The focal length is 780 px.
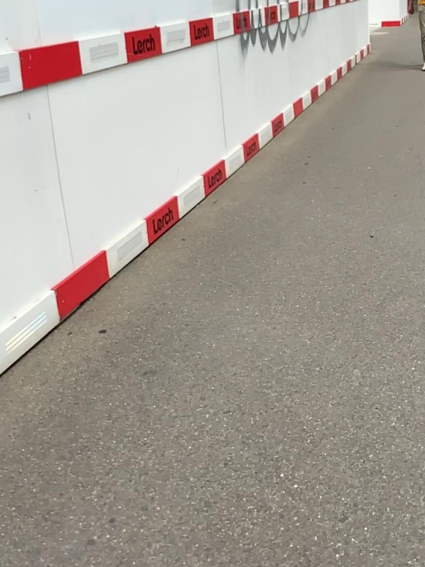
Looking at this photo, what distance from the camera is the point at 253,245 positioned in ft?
13.6

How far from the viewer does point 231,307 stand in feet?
11.2

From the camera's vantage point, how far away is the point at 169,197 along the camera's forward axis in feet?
15.0

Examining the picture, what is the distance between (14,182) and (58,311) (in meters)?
0.61

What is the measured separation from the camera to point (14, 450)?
2.47 metres

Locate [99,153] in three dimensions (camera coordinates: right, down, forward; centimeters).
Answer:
(-53, -61, 370)

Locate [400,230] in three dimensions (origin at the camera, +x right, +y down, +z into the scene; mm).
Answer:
(1032, -290, 4216)

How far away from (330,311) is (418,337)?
0.42 m

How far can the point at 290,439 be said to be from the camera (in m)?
2.42

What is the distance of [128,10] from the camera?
13.0 ft

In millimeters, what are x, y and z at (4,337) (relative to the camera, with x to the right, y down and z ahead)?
(-774, 197, 2982)

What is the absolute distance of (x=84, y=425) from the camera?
2587mm

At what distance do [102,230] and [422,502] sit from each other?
2.16 metres

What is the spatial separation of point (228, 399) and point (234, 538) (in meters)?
0.70

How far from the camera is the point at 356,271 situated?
146 inches

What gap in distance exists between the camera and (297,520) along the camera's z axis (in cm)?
207
